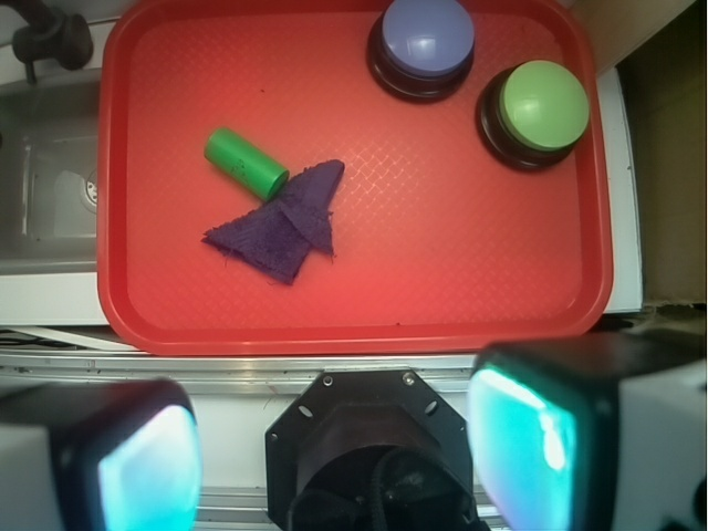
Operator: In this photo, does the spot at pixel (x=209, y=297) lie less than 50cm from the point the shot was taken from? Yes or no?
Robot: Yes.
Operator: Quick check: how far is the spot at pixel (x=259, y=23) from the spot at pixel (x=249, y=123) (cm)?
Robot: Straight line: 9.0cm.
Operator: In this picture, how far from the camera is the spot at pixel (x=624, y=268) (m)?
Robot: Somewhere near 0.295m.
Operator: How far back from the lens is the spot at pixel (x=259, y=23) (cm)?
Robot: About 29.8cm.
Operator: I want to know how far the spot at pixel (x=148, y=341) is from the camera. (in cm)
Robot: Estimated at 28.0cm.
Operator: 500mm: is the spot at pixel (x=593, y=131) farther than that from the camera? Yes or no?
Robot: No.
